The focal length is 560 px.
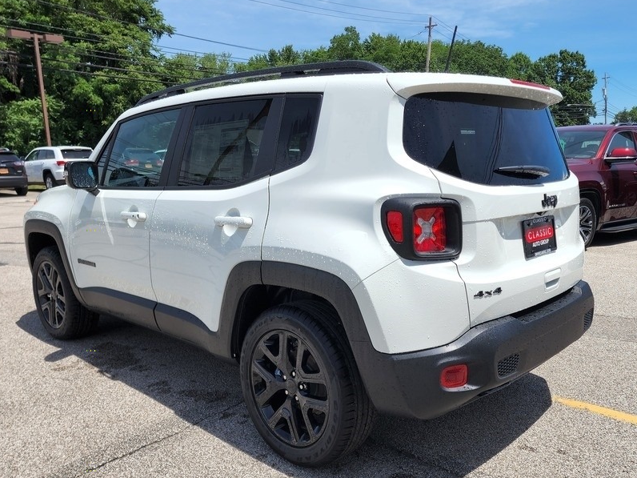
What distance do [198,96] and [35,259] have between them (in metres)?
2.52

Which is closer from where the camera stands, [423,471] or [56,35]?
[423,471]

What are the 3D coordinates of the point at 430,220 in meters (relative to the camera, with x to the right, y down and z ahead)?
(0.48, -0.08, 2.37)

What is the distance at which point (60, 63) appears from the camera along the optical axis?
110 feet

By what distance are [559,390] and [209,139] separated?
8.90 ft

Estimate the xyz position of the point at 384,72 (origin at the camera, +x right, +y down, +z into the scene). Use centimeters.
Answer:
(32, -79, 270)

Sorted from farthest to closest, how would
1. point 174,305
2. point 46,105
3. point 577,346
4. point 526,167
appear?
point 46,105
point 577,346
point 174,305
point 526,167

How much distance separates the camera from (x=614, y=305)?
17.9 feet

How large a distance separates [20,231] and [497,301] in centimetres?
1171

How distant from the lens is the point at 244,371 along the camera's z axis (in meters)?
2.98

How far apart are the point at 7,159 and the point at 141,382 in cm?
2040

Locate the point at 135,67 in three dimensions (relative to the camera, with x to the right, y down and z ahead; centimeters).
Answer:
(-1167, -1094, 3688)

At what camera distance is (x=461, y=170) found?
250cm

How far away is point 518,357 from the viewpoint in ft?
8.32

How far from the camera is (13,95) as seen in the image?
36.5 metres

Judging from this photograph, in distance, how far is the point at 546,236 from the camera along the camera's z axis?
2909mm

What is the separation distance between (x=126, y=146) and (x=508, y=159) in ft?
8.77

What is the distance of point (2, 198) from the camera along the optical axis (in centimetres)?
2155

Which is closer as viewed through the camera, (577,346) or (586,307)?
(586,307)

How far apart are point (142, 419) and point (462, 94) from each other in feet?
8.42

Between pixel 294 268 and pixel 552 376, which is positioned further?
pixel 552 376

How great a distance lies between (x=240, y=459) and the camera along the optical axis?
9.40 ft

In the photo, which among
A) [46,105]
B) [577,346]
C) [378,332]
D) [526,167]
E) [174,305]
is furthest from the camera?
[46,105]
